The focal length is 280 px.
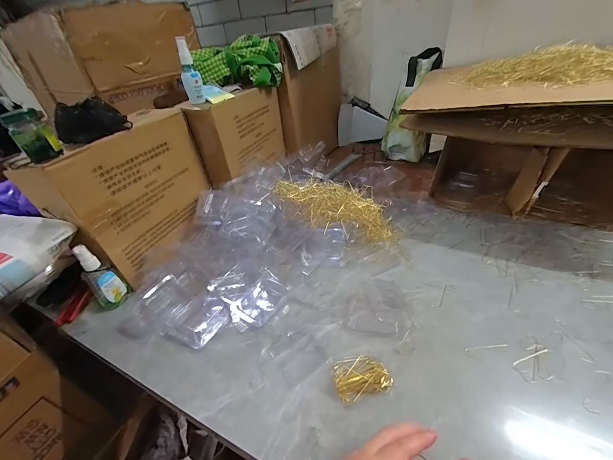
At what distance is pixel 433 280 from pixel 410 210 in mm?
217

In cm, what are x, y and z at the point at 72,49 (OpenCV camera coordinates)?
(-49.2, -37.9, 58.4)

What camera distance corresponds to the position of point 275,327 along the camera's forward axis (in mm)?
451

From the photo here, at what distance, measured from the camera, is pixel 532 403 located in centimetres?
33.2

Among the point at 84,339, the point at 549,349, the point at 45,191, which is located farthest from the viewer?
the point at 84,339

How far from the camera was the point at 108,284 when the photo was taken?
495mm

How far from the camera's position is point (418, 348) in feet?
1.303

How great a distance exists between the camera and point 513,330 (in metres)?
0.407

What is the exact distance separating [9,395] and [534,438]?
75.6 cm

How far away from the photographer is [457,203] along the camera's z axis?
687 mm

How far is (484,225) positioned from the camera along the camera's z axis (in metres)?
0.606

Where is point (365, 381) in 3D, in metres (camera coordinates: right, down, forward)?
(0.076, 0.195, 0.357)

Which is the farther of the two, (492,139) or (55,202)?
(492,139)

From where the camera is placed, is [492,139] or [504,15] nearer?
[492,139]

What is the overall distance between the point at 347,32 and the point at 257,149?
1.850 ft

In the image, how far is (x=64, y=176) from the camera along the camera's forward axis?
1.369 ft

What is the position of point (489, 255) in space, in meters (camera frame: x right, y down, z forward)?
(0.350, 0.049, 0.533)

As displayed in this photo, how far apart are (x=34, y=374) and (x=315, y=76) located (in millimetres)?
990

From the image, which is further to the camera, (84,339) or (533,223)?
(533,223)

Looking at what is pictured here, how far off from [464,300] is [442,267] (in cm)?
7.9

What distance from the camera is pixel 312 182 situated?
585 mm

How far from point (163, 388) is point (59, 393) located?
1.040 feet

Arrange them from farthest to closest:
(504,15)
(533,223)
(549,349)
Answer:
(504,15) → (533,223) → (549,349)
